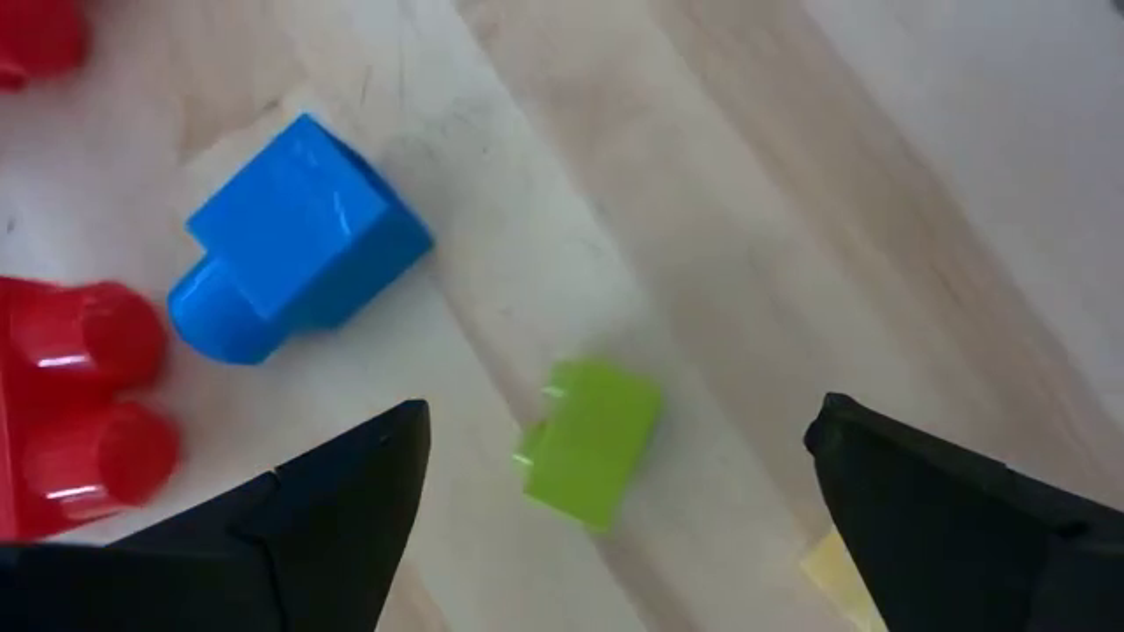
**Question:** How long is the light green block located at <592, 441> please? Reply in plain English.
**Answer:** The estimate for the length of the light green block located at <592, 441> is 3.6 cm.

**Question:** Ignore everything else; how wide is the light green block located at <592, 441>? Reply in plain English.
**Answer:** The width across the light green block located at <592, 441> works out to 2.4 cm.

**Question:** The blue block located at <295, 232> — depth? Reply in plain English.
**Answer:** The camera depth at the blue block located at <295, 232> is 12.3 cm.

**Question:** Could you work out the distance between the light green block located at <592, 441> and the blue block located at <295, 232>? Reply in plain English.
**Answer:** The straight-line distance between the light green block located at <592, 441> and the blue block located at <295, 232> is 8.1 cm.

